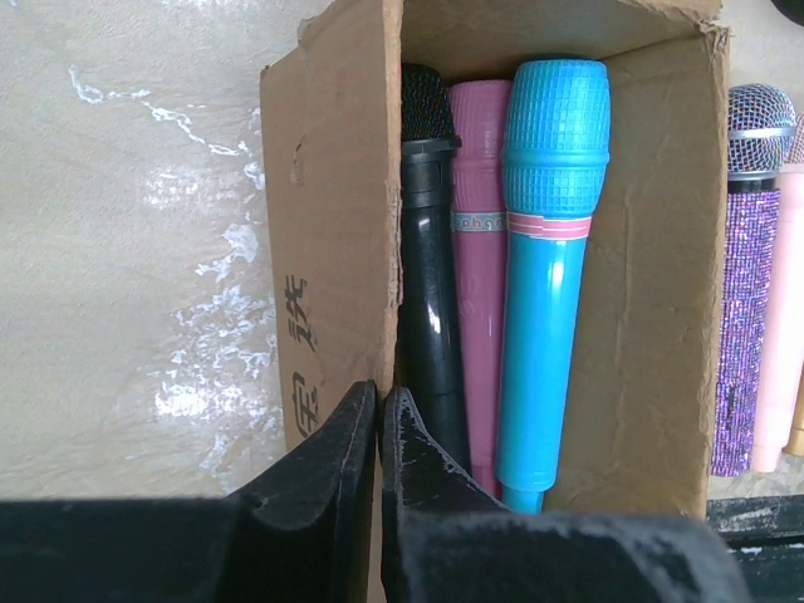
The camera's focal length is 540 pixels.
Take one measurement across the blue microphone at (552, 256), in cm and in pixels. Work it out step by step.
Physical span ≈ 19.4 cm
Opposite edges: (545, 490), (558, 60)
Span in the image = √((558 - 545)² + (490 - 60)²) = 430 px
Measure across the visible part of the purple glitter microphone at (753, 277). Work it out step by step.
Physical span ≈ 23.5 cm
Opposite edges: (744, 470), (763, 85)
Span in the image = √((763 - 744)² + (470 - 85)²) = 385 px
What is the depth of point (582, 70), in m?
0.21
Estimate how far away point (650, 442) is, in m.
0.24
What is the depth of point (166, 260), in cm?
27.5
